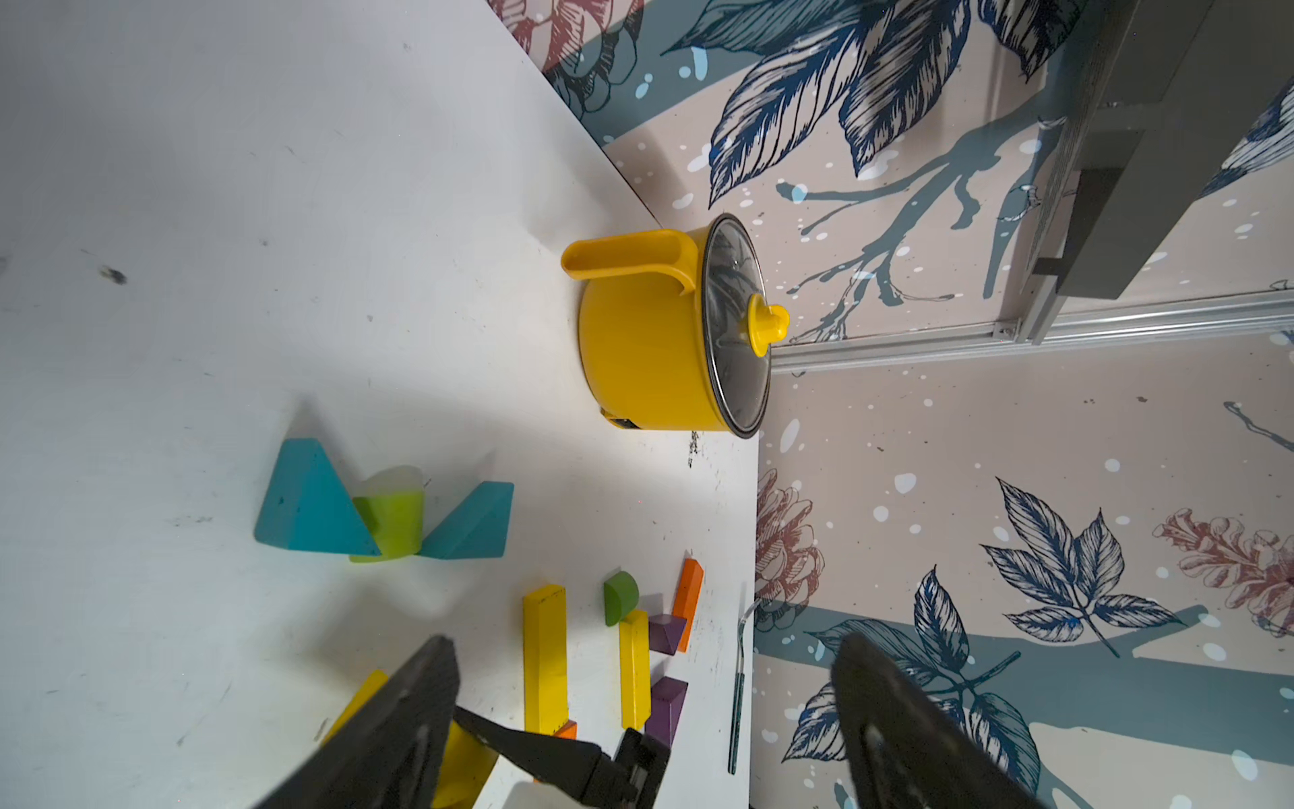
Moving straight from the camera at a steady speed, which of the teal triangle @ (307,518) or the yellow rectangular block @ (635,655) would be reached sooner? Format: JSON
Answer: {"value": "the teal triangle"}
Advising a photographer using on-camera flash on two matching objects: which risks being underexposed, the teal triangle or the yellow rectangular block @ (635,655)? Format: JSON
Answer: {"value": "the yellow rectangular block"}
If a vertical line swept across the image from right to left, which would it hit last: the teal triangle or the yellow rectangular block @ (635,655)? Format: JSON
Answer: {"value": "the teal triangle"}
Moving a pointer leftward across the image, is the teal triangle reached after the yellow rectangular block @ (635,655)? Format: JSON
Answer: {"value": "yes"}
